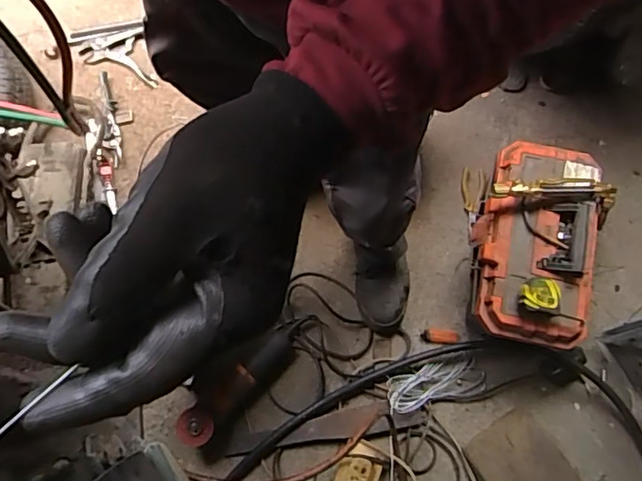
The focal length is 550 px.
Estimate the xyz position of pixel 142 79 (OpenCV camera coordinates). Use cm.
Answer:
(-44.5, -40.3, 135.7)

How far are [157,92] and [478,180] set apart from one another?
0.809 m

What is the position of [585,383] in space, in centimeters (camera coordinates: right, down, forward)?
(56.6, 30.5, 118.3)

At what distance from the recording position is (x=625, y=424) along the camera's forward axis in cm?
116.4

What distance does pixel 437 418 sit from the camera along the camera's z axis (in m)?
1.164

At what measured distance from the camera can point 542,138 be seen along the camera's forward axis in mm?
1262

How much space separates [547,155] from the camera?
42.28 inches

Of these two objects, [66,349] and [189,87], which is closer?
[66,349]

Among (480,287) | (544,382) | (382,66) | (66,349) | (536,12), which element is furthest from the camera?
(544,382)

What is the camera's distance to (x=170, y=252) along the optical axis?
0.211 metres

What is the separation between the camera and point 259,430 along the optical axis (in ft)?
3.798

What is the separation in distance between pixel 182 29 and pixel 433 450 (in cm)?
93.8

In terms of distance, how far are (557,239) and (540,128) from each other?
0.363 m

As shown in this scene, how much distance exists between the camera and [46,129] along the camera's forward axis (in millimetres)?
1281

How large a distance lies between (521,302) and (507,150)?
12.24 inches

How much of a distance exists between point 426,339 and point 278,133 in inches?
40.92

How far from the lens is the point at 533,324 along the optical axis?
3.306 feet

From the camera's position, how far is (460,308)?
1213 millimetres

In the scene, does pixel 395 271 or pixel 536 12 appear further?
pixel 395 271

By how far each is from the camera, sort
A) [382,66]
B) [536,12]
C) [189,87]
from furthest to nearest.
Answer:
[189,87] > [536,12] > [382,66]

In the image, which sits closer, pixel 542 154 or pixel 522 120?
pixel 542 154

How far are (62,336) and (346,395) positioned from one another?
1.020 m

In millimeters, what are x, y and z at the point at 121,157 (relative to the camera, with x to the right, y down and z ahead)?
(-474, -200, 1302)
